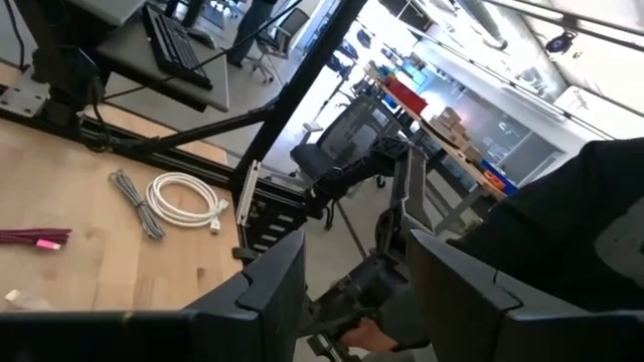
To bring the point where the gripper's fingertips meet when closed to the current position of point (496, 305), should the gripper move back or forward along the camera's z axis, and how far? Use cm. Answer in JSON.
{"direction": "back", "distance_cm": 4.9}

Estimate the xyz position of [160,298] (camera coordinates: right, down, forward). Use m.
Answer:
(-0.244, 0.169, 0.481)

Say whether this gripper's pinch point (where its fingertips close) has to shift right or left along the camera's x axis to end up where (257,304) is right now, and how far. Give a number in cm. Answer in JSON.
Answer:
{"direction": "left", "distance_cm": 2.3}

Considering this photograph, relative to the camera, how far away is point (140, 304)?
1.500 feet

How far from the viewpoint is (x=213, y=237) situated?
2.115 ft

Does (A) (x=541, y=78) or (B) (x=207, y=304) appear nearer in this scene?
(B) (x=207, y=304)

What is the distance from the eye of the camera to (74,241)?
1.533 feet

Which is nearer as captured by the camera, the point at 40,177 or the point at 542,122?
the point at 40,177

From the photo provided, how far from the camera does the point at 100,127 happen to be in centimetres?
65.4

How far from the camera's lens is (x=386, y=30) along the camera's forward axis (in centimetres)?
549.3

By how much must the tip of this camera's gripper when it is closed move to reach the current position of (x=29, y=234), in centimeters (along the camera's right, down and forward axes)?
(-39.6, 4.7, 31.3)

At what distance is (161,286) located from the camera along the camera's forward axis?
498 mm

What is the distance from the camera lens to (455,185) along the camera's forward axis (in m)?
4.218

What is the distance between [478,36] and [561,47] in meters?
1.286

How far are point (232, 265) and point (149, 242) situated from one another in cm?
15.3

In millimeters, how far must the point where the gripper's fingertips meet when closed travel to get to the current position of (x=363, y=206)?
3366

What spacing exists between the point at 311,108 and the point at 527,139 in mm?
3488

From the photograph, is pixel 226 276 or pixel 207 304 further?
pixel 226 276

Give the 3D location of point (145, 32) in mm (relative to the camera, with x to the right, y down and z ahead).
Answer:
(-583, -494, 1050)

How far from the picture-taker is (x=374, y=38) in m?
5.412

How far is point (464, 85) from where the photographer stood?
5.544 metres

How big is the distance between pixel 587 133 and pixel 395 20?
3428 mm

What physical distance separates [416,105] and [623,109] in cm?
298.7

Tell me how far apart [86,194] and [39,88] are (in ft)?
0.877

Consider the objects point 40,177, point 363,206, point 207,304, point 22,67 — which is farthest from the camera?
point 363,206

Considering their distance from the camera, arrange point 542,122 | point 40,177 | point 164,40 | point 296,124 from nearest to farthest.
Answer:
point 40,177 → point 164,40 → point 296,124 → point 542,122

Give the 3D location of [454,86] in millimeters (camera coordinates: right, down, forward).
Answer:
(2206, -1657, 5521)
